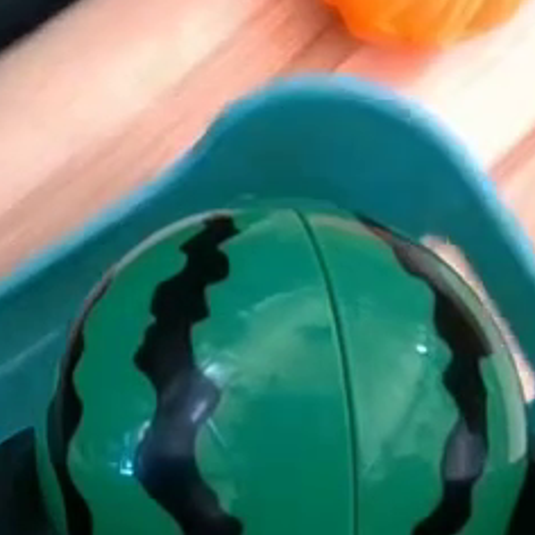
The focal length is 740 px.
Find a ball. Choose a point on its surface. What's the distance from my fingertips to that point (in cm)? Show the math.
Where the fingertips would meet: at (267, 454), depth ≈ 10.9 cm
Ball: at (279, 438), depth ≈ 6.8 cm
Ahead = object depth − fingertip depth = 6.8 − 10.9 = -4.1 cm
Right of the fingertips ≈ -0.3 cm
Down from the fingertips ≈ -0.8 cm
Distance = √(ahead² + right² + down²) = √((-4.1)² + (-0.3)² + (-0.8)²) = 4.2 cm
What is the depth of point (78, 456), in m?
0.07
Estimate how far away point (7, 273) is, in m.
0.15
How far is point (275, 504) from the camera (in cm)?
6.8
